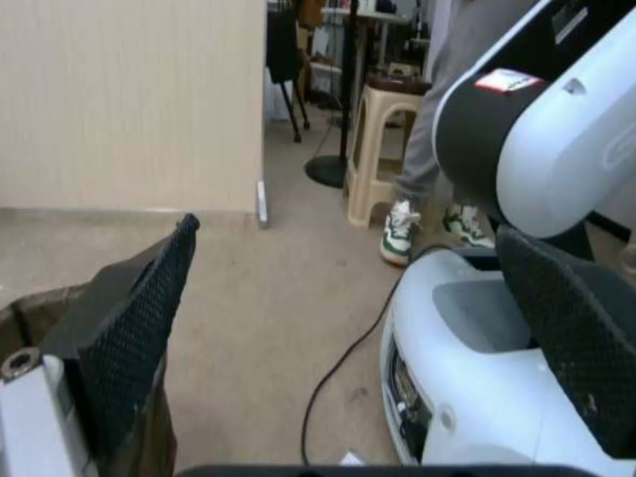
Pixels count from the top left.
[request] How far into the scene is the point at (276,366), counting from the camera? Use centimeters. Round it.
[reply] about 81 cm
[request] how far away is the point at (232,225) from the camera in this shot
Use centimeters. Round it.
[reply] about 134 cm
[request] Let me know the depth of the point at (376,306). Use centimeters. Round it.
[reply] about 104 cm
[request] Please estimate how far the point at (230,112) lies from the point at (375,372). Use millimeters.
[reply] about 897 mm
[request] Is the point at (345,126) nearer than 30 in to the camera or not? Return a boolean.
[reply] false
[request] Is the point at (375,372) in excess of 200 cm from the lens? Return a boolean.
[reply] false
